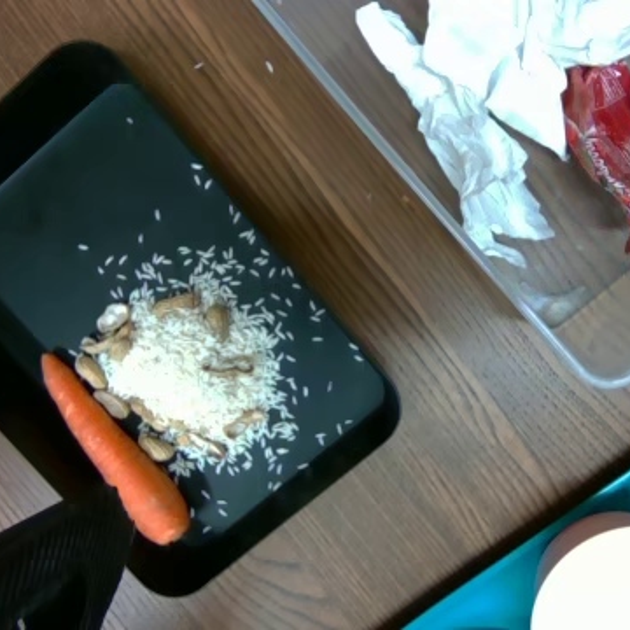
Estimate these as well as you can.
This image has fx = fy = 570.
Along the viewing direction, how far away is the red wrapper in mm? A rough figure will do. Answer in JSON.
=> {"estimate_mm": 309}
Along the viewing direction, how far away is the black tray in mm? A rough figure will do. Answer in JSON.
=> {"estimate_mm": 331}
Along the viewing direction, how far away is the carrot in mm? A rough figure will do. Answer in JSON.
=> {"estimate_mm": 326}
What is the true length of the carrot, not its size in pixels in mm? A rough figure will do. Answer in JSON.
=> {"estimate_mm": 131}
